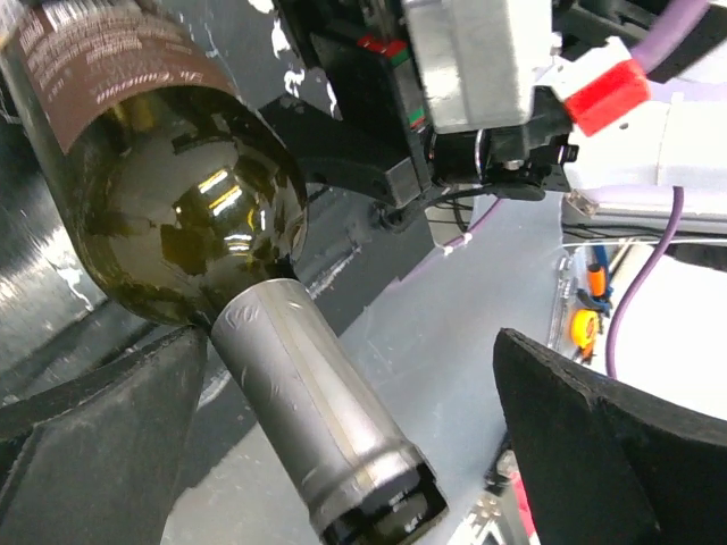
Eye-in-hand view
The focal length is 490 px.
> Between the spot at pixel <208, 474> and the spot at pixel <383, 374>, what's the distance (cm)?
roughly 19.7 cm
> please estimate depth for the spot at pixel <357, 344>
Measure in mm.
roughly 463 mm
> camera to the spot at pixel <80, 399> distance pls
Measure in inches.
roughly 3.4 in
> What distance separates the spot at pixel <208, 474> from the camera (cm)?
roughly 36.5 cm
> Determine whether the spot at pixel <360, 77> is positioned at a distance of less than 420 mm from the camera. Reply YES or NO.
YES
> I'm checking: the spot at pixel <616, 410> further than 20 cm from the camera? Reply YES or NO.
NO
